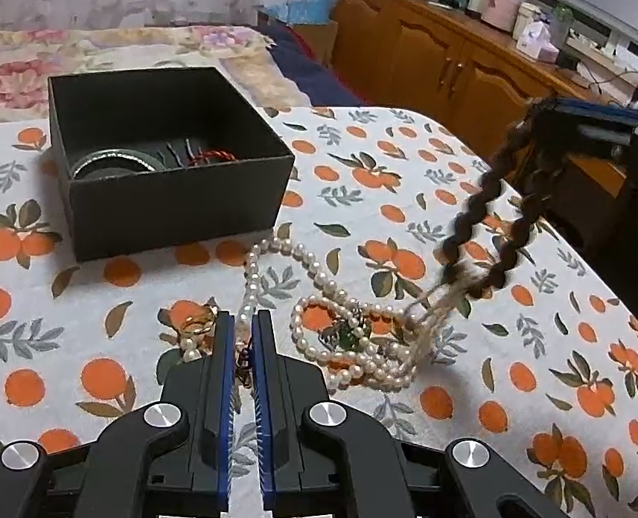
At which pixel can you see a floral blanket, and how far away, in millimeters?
[7, 77], 864 millimeters

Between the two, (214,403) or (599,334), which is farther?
(599,334)

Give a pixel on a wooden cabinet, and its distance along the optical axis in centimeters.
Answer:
(431, 55), 153.5 centimeters

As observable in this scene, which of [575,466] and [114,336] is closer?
[114,336]

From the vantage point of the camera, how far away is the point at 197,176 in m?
0.23

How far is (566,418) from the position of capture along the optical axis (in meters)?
0.25

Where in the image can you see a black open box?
(170,167)

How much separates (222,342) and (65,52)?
4.115 feet

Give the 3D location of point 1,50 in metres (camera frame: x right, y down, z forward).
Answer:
(-0.866, -0.569, 0.942)

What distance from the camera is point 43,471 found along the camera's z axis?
6.1 cm

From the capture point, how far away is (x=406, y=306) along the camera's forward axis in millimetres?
284

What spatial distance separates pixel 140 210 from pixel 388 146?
0.908ft

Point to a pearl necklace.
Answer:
(319, 323)

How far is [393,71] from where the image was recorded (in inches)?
66.68

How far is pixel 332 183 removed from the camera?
0.36 meters

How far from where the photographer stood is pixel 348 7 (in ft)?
5.91

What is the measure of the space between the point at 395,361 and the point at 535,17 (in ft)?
5.52

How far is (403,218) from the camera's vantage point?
35.2 centimetres

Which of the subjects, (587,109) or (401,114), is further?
(401,114)

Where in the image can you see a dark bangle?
(115, 161)

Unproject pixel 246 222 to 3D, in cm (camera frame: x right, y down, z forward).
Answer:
(-4.4, -2.2, 28.0)

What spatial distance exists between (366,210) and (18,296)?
0.25 meters
